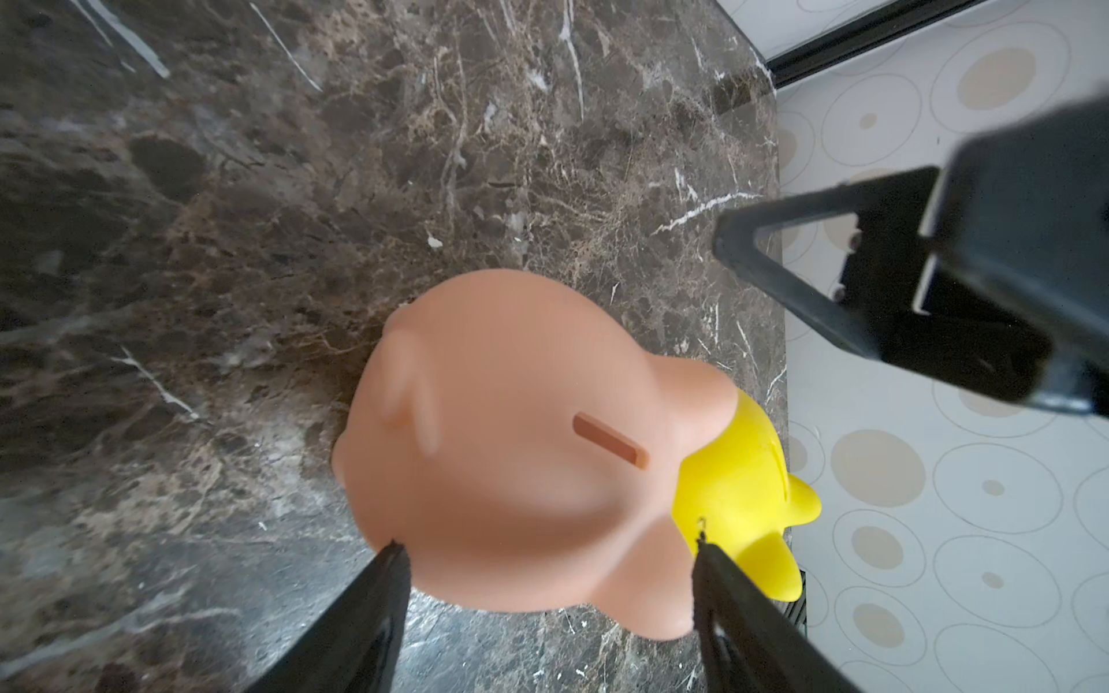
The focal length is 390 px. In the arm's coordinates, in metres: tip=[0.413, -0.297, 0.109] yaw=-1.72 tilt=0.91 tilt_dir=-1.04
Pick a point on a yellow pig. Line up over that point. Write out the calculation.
Yellow pig: pixel (737, 480)
Where the gripper would land: (544, 563)
Gap right in the picture ≈ 0.130 m
Gap up in the picture ≈ -0.006 m (measured in the arm's xy plane; from this camera angle, the point appears above the landing spot)
Picture right, in the arm's axes = (cos(yaw), sin(yaw)) = (cos(-1.72), sin(-1.72)) = (-0.149, -0.989)
Picture up, in the arm's axes = (-sin(yaw), cos(yaw)) = (0.989, -0.149)
Move = gap right × picture right + gap up × picture up = 0.130 × (-0.149, -0.989) + (-0.006) × (0.989, -0.149) = (-0.025, -0.128) m
Target = tip + move = (0.413, -0.297) + (-0.025, -0.128) = (0.388, -0.425) m
Length of the move = √((-0.025)² + (-0.128)²) = 0.130 m
Lined up before the move (within 0.02 m)? 0.130 ≥ 0.02, so no
